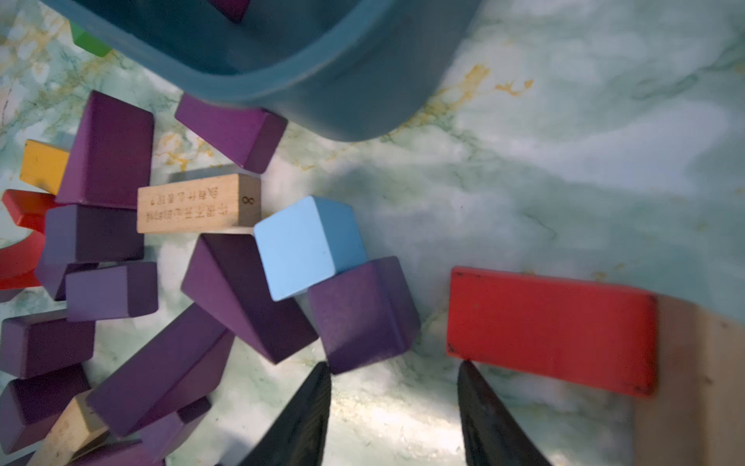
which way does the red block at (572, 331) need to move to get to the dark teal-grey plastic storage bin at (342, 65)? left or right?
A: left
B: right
A: left
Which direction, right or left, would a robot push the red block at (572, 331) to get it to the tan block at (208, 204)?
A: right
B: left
B: left
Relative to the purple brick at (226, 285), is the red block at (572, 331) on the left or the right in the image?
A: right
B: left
A: right
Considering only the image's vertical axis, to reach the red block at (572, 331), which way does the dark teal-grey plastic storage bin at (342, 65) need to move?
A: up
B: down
B: down
